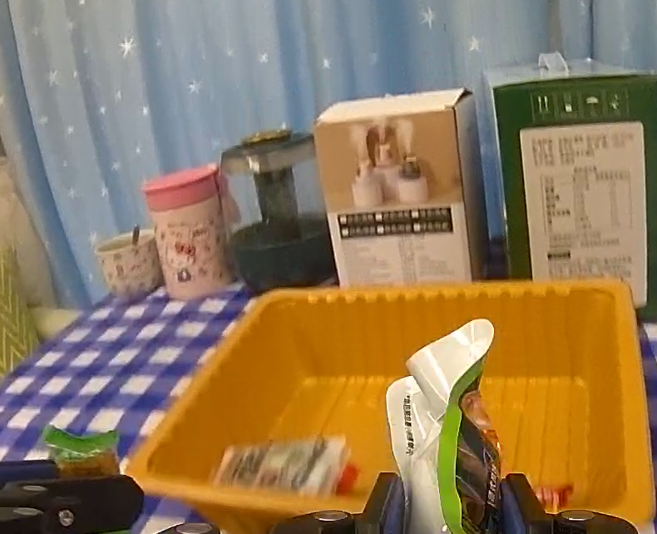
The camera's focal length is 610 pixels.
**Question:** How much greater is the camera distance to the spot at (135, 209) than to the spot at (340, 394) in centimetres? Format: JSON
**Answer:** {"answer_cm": 74.5}

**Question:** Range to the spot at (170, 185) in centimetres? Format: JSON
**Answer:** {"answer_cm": 69.1}

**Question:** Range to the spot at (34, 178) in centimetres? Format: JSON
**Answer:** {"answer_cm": 134.9}

